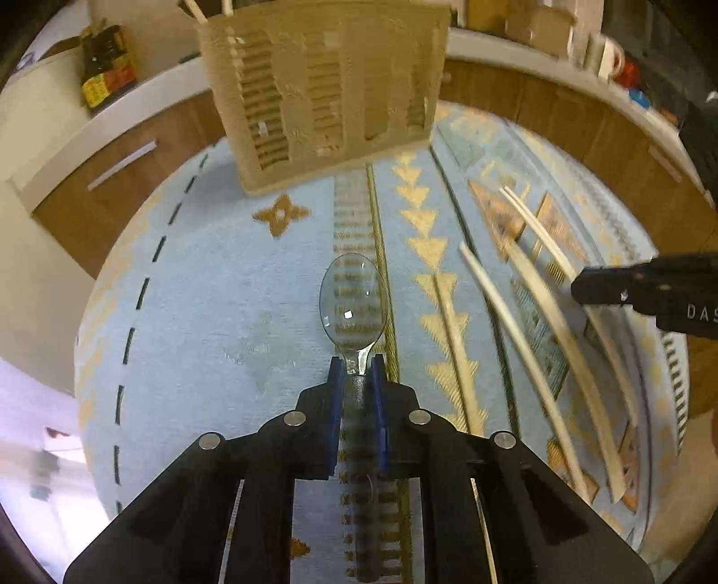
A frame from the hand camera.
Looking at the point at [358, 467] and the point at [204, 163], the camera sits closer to the point at [358, 467].
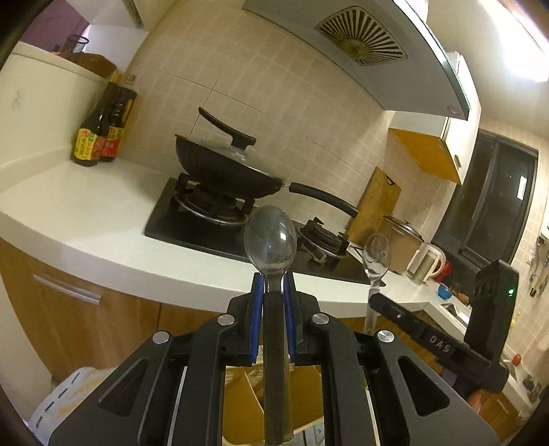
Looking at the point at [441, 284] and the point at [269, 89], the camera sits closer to the point at [269, 89].
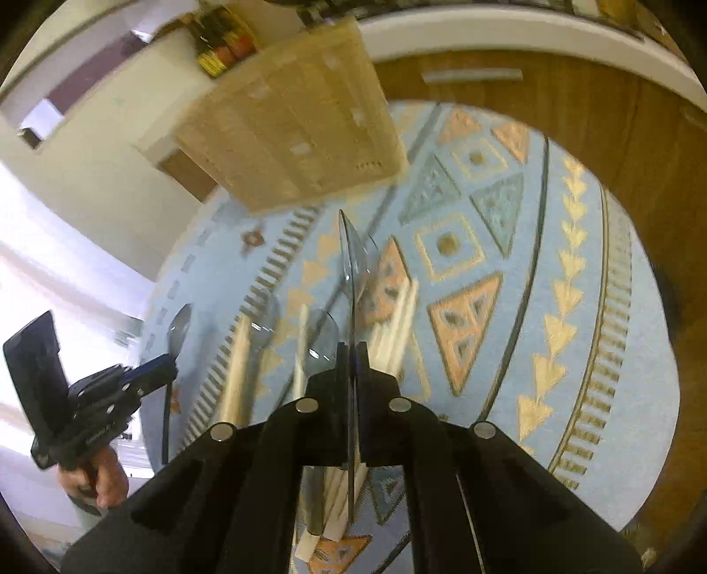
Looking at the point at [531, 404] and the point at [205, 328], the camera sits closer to the point at [531, 404].
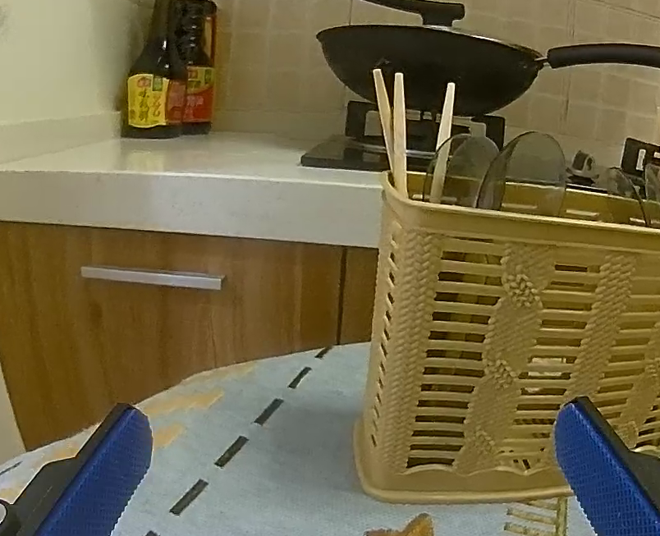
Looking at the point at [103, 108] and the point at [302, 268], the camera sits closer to the point at [302, 268].
